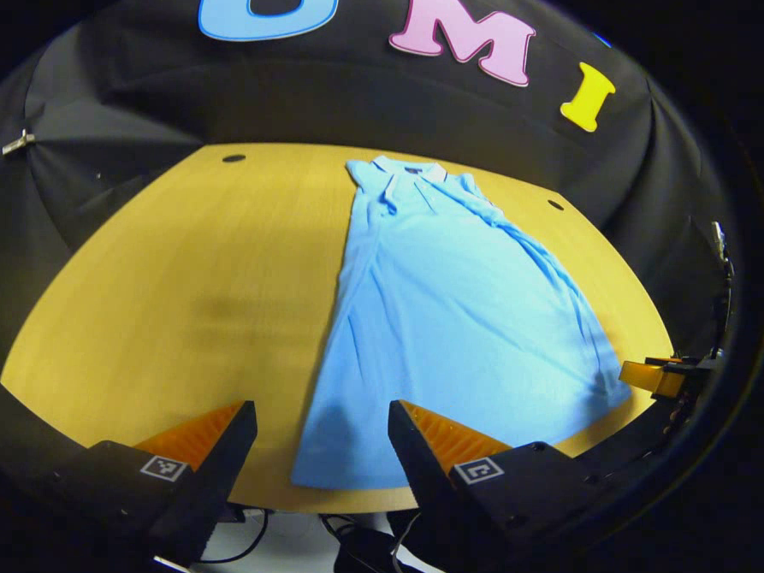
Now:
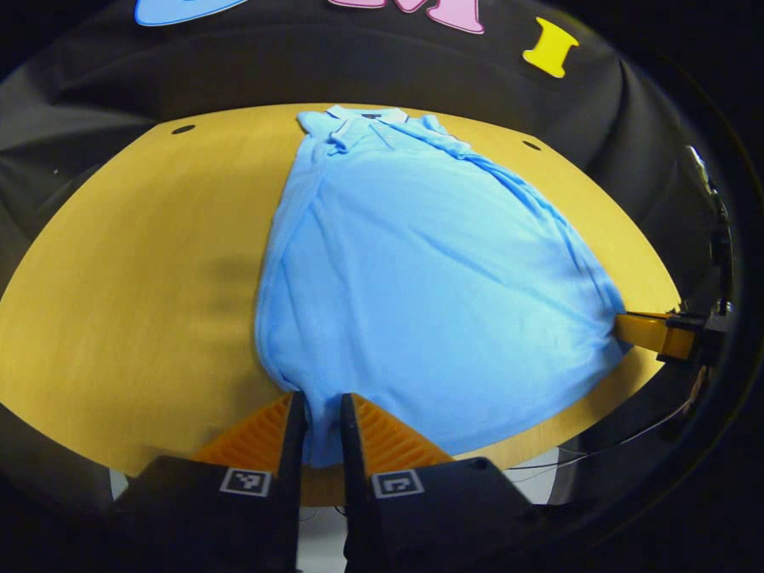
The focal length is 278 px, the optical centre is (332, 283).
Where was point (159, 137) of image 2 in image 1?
[209, 162]
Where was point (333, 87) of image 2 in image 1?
[378, 133]
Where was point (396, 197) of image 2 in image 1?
[440, 266]
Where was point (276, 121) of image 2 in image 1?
[327, 167]
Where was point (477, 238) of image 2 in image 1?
[503, 308]
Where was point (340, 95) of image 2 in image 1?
[383, 141]
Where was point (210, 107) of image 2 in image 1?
[258, 136]
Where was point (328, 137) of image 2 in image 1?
[380, 195]
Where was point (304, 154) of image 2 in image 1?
[359, 212]
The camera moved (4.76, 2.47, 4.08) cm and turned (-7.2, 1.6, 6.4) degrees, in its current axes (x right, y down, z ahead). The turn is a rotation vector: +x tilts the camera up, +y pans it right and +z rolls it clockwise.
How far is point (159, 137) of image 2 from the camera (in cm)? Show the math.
Same point in image 1: (209, 162)
Lens distortion: too large to triangulate
Depth by eye ≈ 42.7 cm
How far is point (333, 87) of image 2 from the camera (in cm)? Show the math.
Same point in image 1: (378, 133)
Lens distortion: too large to triangulate
Depth by eye ≈ 48.6 cm
